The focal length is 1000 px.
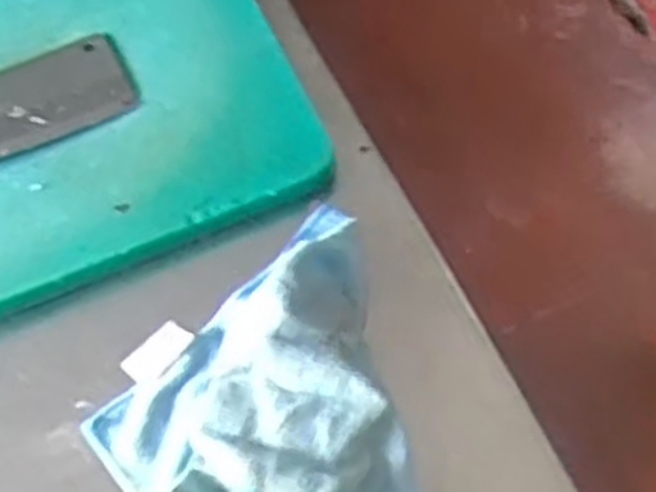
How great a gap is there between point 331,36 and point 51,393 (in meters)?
1.320

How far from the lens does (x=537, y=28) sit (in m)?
1.862

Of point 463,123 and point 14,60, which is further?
point 463,123

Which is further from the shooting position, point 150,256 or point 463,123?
point 463,123

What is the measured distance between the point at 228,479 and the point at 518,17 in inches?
59.03

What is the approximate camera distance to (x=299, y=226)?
2.181ft

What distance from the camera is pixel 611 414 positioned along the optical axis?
1392mm

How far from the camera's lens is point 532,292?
4.951ft

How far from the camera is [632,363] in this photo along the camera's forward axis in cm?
144.1

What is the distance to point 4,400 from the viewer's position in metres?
0.622

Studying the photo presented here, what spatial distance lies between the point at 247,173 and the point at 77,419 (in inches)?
7.51

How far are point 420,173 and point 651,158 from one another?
1.290 feet

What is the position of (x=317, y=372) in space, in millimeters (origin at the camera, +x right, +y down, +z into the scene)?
(-6, 73, 586)

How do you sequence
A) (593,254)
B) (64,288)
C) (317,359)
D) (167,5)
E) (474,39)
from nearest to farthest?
(317,359)
(64,288)
(167,5)
(593,254)
(474,39)

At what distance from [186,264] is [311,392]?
131 millimetres

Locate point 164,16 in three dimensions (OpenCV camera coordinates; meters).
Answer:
(-0.124, -0.175, 0.762)

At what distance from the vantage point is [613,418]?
1.388 meters

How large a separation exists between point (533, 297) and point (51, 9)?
931mm

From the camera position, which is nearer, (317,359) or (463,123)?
(317,359)

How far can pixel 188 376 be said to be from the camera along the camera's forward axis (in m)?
0.616

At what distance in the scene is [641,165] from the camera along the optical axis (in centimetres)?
164.9

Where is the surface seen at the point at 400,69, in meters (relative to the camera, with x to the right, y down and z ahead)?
(0.132, -0.320, 1.805)

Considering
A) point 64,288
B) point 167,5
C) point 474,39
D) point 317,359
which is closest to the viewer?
point 317,359
